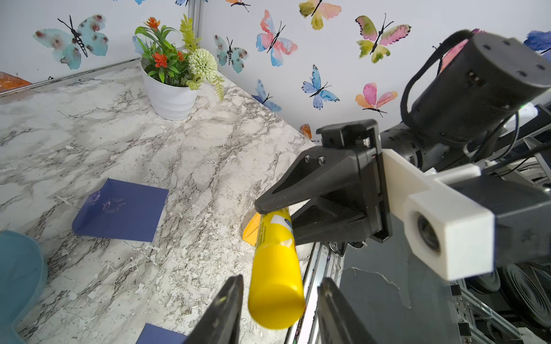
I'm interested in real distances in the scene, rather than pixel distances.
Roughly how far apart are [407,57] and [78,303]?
2.838ft

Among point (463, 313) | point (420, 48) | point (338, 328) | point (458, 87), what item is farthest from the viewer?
point (463, 313)

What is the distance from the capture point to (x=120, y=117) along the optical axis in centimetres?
46.8

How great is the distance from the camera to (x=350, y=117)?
2.340 ft

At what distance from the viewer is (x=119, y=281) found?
316 millimetres

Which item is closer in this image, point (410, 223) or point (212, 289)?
point (410, 223)

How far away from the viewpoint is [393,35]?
0.531 meters

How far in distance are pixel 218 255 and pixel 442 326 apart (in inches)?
25.93

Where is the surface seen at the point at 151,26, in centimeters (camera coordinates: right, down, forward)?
(-25.8, -28.6, 39.4)

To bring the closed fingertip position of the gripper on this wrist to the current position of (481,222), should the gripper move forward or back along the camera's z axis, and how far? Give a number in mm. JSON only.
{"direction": "back", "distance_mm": 18}

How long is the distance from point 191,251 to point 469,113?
1.424 feet

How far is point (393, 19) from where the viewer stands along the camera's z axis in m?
0.512

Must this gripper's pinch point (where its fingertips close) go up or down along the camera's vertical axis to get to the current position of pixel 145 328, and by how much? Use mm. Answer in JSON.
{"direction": "down", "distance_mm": 175}

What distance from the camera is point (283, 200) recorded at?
0.472 ft

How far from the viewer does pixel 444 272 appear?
8.7 centimetres

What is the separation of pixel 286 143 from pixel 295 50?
29.5 centimetres

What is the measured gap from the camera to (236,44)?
720 millimetres

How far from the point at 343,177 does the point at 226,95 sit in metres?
0.650

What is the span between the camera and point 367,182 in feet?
0.461

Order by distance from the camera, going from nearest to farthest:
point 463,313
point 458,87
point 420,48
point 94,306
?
point 458,87
point 94,306
point 420,48
point 463,313

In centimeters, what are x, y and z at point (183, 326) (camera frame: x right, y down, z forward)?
(-15.8, 23.7, 32.1)

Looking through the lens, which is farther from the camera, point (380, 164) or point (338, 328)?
point (380, 164)

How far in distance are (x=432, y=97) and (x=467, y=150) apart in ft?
0.156

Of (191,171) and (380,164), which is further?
(191,171)

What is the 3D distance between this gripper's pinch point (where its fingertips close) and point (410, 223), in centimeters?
7.7

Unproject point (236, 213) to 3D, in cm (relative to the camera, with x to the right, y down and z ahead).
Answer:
(-9.9, 8.8, 46.6)

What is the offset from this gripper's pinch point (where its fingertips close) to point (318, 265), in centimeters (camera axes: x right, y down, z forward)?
(10.1, 16.1, 38.8)
